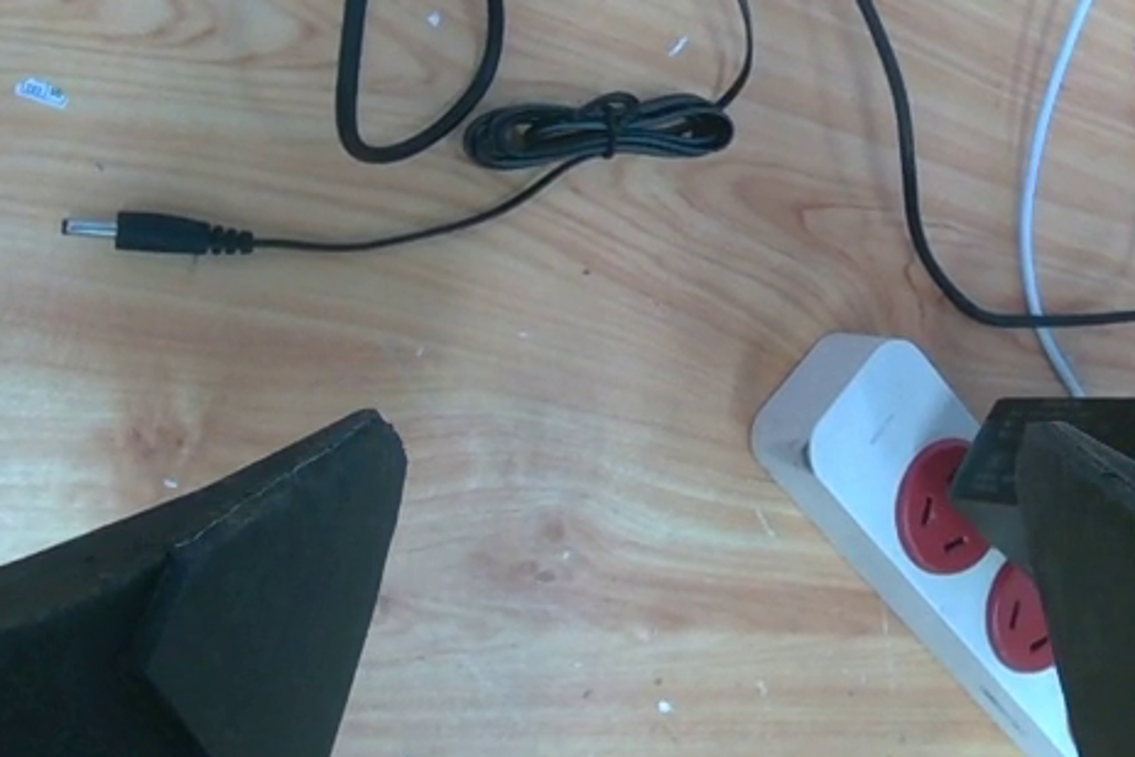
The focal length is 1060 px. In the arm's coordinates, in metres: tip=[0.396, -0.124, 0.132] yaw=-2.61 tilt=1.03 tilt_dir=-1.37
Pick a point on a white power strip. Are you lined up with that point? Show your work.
White power strip: at (861, 407)
Spot straight below the gripper: (480, 408)
Gap right in the picture ≈ 0.091 m
Gap up in the picture ≈ 0.001 m
Picture right, in the arm's axes = (cos(yaw), sin(yaw)) = (cos(-2.61), sin(-2.61)) = (-0.862, -0.507)
Picture up, in the arm's axes = (-sin(yaw), cos(yaw)) = (0.507, -0.862)
Move = gap right × picture right + gap up × picture up = 0.091 × (-0.862, -0.507) + 0.001 × (0.507, -0.862) = (-0.078, -0.047) m
Goal = tip + move = (0.396, -0.124) + (-0.078, -0.047) = (0.318, -0.171) m
Length of the move = √((-0.078)² + (-0.047)²) = 0.091 m
Lined up (within 0.02 m)? 0.091 ≥ 0.02, so no
